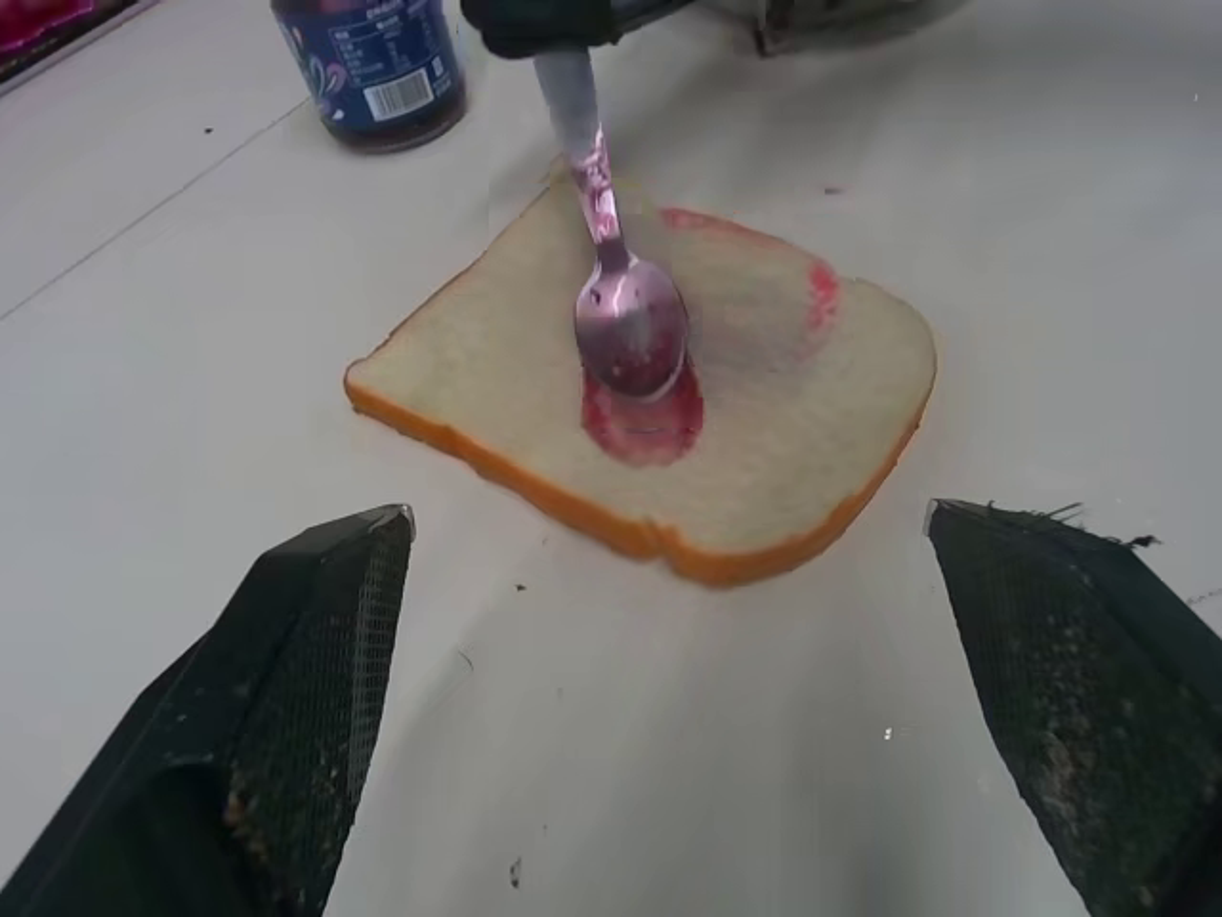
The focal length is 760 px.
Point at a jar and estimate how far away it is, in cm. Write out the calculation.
Pixel: (375, 58)
Edges: (304, 75), (461, 75)
Size in pixels = 461 - 304 = 157 px
True size ~ 5.5 cm
Depth = focal length * true size / size in pixels = 760 * 5.5 / 157 = 26.6 cm
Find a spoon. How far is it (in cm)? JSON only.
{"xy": [631, 316], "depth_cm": 17.8}
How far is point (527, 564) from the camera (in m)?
0.177
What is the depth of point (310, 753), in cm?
6.9
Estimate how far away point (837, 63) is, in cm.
28.2
